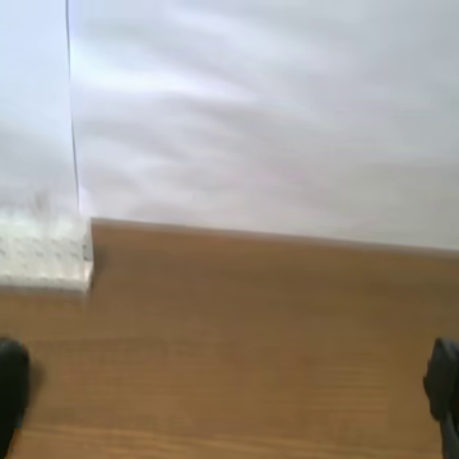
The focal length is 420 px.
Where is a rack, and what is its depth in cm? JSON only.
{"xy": [13, 246], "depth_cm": 51.8}
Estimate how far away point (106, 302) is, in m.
0.542
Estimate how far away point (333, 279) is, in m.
0.634
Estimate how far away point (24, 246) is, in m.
0.518
